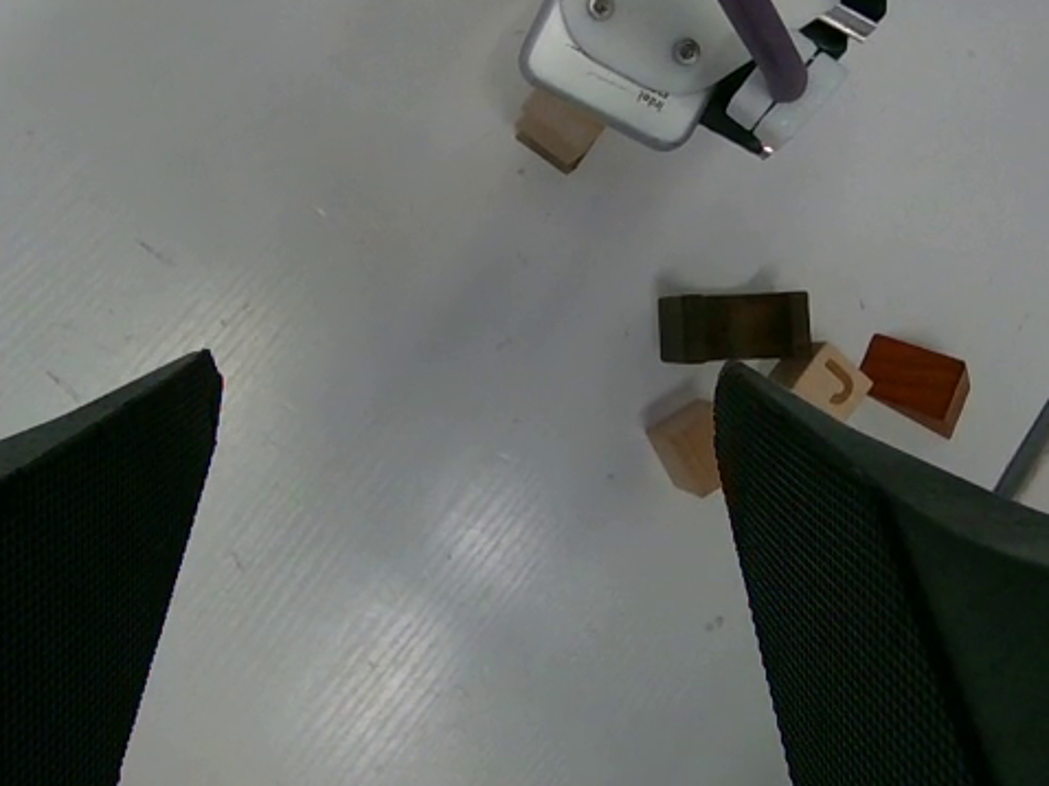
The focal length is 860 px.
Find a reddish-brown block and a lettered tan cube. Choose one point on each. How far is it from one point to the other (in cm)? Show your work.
Reddish-brown block: at (916, 383), depth ≈ 39.7 cm
Lettered tan cube: at (824, 383), depth ≈ 37.6 cm
Difference across the image ≈ 5.1 cm
Depth difference = 39.7 − 37.6 = 2.1 cm
Distance = √(difference across the image² + depth difference²) = √(5.1² + 2.1²) = 5.5 cm
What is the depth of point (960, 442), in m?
0.42
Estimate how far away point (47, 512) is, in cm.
9.5
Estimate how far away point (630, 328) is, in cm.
39.3
